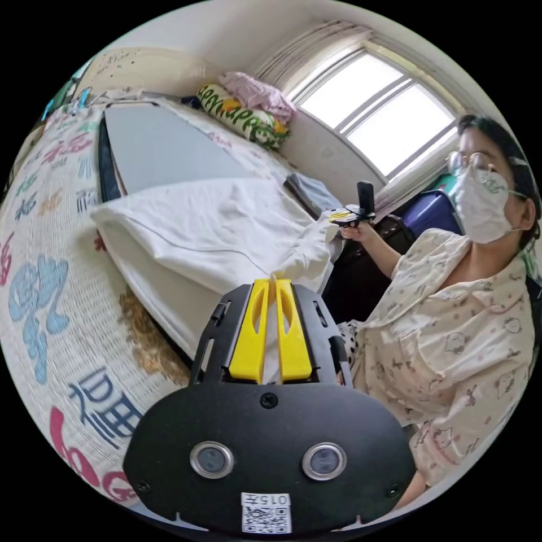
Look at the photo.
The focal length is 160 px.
The white long sleeve at column 215, row 231 is at a depth of 12.9 inches.
The spot at pixel column 220, row 241 is at a depth of 12.6 inches.
The spot at pixel column 293, row 346 is at a depth of 2.8 inches.
The spot at pixel column 384, row 185 is at a depth of 53.4 inches.
The spot at pixel column 156, row 320 is at a depth of 8.0 inches.
The spot at pixel column 301, row 153 is at a depth of 64.5 inches.
